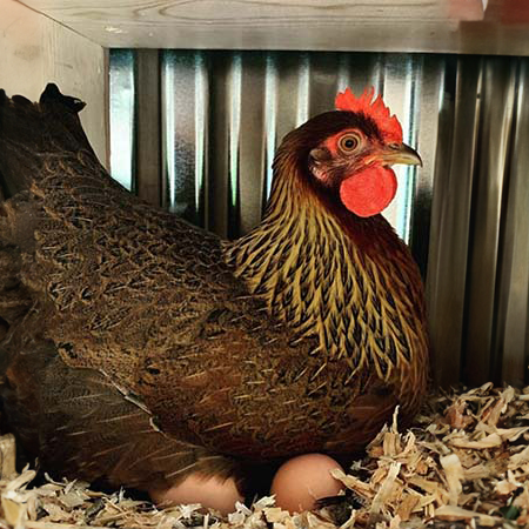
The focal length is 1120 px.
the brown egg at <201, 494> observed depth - 0.69 meters.
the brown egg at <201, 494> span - 0.06 meters.
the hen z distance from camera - 0.69 meters.
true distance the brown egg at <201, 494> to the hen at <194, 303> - 0.12 meters.
